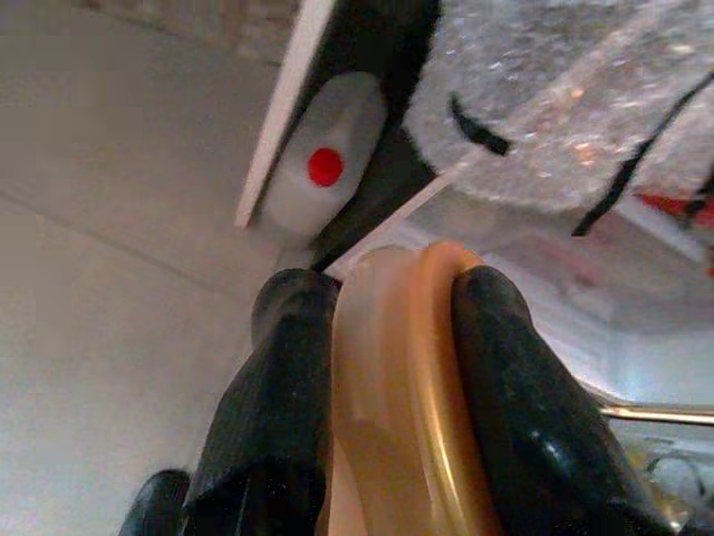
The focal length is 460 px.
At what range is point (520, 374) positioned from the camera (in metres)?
0.062

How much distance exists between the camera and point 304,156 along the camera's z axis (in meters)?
0.534

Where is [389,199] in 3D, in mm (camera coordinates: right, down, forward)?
(30, -71, 483)

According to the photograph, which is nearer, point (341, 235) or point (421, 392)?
point (421, 392)

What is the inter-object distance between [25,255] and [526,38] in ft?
2.152

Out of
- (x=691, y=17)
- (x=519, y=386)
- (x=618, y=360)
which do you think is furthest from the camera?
(x=618, y=360)

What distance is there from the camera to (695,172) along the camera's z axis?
0.267 meters

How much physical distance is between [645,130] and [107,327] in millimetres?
637

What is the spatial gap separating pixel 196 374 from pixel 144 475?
0.460 ft

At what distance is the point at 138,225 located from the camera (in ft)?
2.128

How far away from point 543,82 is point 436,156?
0.092 m

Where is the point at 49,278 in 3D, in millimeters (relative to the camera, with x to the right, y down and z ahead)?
(-414, 15, 601)

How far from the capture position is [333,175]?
544 millimetres

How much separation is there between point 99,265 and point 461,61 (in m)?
0.572

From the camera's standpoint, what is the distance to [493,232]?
27.18 inches

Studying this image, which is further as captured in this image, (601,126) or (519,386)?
(601,126)

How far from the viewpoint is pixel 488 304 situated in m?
0.075

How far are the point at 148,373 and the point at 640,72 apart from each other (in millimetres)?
632

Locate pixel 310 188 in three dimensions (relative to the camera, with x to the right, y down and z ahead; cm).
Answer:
(-6.1, -9.6, 55.6)

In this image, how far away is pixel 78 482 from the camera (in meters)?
0.575

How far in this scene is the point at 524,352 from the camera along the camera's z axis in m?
0.066

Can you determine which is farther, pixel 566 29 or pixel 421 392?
pixel 566 29

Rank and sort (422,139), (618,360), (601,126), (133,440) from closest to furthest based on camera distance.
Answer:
(601,126)
(422,139)
(133,440)
(618,360)
